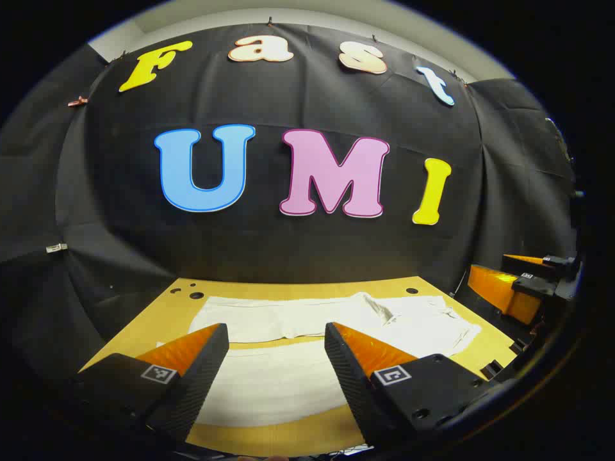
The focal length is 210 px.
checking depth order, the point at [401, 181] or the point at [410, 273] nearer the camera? The point at [401, 181]
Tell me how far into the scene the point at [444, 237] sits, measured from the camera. 0.753 metres
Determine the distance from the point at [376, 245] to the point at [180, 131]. 0.801 metres
